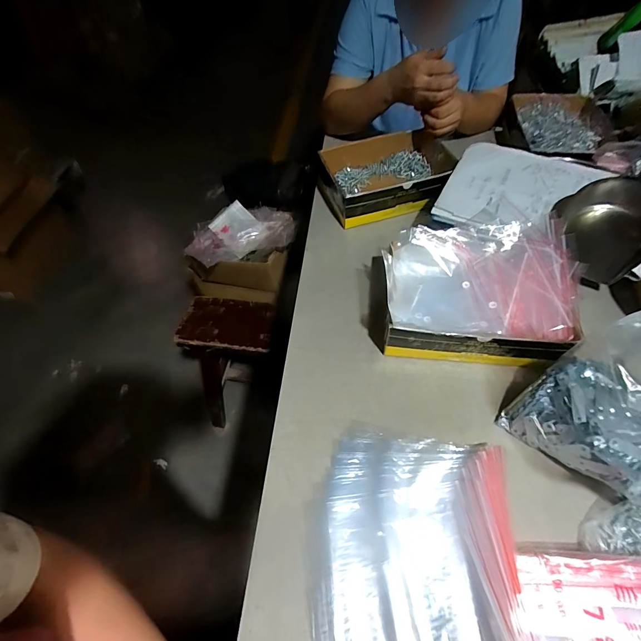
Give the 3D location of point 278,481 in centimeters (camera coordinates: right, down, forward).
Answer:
(-5.3, 20.1, 43.6)

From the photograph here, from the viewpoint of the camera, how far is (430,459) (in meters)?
0.440

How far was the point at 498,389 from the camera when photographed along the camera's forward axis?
49.1 cm

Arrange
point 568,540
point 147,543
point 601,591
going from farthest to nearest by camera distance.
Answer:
point 147,543, point 568,540, point 601,591

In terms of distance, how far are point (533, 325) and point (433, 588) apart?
1.122ft

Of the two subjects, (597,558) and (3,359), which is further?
(3,359)

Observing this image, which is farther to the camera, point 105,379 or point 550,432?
point 105,379

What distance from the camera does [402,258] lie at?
1.854 feet

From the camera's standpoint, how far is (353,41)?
2.727 ft

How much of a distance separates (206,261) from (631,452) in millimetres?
955

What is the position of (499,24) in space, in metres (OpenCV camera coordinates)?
(0.394, -0.651, 0.765)

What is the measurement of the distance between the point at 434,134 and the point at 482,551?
72.9cm

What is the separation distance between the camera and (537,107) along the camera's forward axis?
31.14 inches

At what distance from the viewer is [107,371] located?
147.0 cm

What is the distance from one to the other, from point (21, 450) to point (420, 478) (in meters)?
1.545

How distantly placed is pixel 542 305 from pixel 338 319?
29.3cm

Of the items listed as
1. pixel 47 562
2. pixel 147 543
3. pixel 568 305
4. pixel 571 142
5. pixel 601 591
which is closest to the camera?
pixel 47 562

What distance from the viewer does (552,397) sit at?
423mm

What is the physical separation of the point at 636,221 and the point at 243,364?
3.997 ft

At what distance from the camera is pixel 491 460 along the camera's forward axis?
41.3 cm

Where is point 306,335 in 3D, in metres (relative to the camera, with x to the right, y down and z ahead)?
(-0.022, 0.025, 0.567)

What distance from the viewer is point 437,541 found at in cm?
38.5
